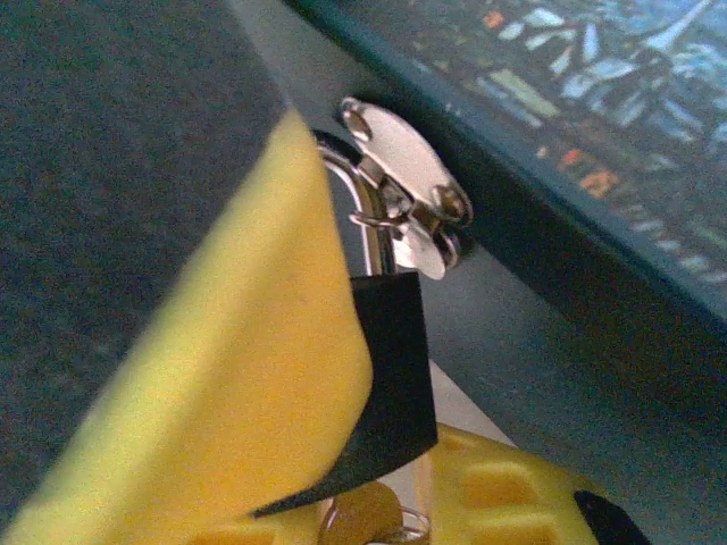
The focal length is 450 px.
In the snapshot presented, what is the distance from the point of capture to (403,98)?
0.06 meters

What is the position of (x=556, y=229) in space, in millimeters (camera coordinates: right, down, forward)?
(25, -6, 58)

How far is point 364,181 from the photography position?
7.3cm

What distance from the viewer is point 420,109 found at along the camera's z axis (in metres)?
0.06

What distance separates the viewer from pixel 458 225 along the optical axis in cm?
6.9

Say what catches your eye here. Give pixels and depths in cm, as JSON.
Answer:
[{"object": "padlock", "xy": [395, 363], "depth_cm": 6.4}]

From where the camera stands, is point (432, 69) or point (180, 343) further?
point (432, 69)

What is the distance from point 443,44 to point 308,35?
20 millimetres

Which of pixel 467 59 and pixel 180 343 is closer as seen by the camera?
pixel 180 343

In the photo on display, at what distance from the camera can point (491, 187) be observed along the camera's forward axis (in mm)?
62

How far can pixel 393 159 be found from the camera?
2.72 inches

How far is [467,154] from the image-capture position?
6.1 cm

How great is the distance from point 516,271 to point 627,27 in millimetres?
40

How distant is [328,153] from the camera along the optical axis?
0.07m

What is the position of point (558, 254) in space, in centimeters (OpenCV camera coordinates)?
(2.7, -0.3, 6.1)

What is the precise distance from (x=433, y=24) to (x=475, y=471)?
0.07 m

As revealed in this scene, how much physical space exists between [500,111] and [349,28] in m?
0.02
